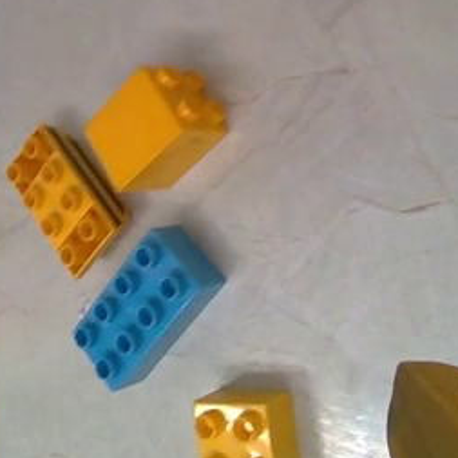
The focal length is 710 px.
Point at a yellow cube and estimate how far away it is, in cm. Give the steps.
Location: (162, 124)
Edge pixels: (109, 174), (204, 79)
Apparent size = √((204 − 109)² + (174 − 79)²) = 134 px
Real size ≈ 5.2 cm
Depth = focal length × real size ÷ apparent size = 710 × 5.2 ÷ 134 = 27.6 cm
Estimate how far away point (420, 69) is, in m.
0.23
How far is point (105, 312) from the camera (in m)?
0.29
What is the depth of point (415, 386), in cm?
8.4
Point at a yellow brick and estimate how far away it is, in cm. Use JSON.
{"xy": [245, 428], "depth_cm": 24.9}
